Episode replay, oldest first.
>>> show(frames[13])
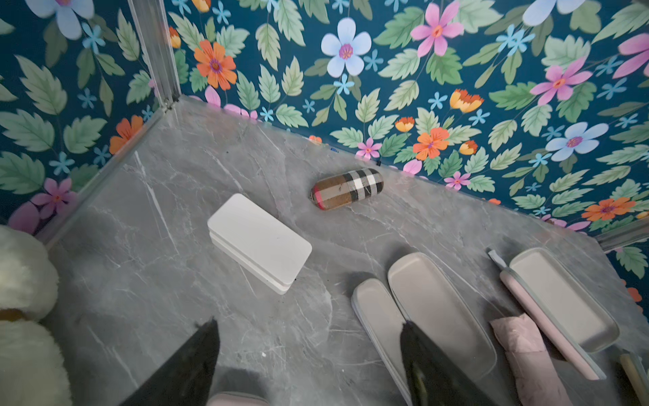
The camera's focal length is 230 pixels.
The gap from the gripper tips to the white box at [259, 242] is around 23 centimeters.
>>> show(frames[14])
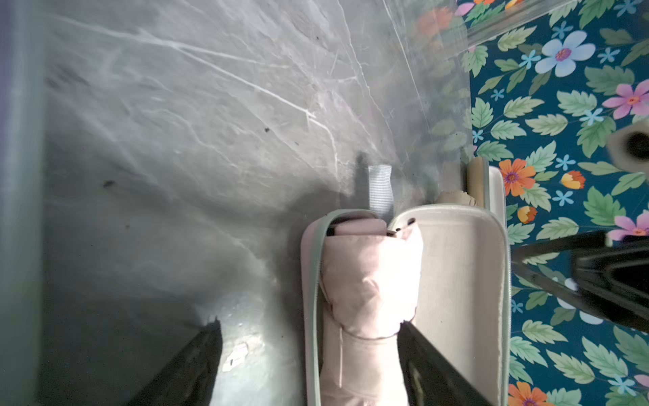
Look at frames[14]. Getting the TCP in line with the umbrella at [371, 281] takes 3 centimeters to the right and 0 centimeters up.
